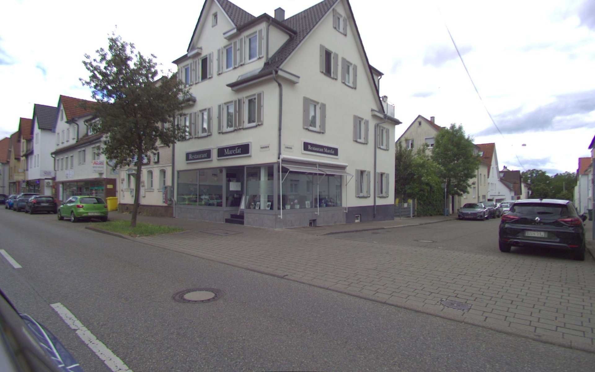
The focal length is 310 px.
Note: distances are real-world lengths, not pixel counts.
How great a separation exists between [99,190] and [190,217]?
15.9 m

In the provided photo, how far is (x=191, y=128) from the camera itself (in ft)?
54.1

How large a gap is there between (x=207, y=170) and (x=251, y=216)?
157 inches

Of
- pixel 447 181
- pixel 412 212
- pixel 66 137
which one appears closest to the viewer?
pixel 412 212

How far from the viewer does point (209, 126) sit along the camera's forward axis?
15519 millimetres

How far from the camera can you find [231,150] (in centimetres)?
1415

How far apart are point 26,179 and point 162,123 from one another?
47305 mm

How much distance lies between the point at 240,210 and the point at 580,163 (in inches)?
2569

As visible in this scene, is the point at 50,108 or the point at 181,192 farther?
the point at 50,108

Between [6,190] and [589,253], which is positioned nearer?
[589,253]

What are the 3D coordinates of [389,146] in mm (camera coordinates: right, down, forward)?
(6371, -2489, 20418)

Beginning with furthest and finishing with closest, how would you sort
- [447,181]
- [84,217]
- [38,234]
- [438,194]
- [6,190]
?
[6,190] > [447,181] > [438,194] > [84,217] > [38,234]

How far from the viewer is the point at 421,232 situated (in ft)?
46.0

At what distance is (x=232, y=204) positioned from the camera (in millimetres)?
15577

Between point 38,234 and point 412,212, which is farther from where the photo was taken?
point 412,212

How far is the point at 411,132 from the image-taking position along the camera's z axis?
3851 centimetres

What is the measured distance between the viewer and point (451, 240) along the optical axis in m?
10.8

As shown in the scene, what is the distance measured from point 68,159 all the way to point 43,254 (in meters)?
30.3

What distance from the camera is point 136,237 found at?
35.4 ft

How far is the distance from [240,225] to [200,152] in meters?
4.71

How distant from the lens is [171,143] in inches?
613

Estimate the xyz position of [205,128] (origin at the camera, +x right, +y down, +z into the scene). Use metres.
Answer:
(-4.65, -2.93, 16.43)

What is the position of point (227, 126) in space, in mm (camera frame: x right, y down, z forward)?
(-3172, -2742, 14960)
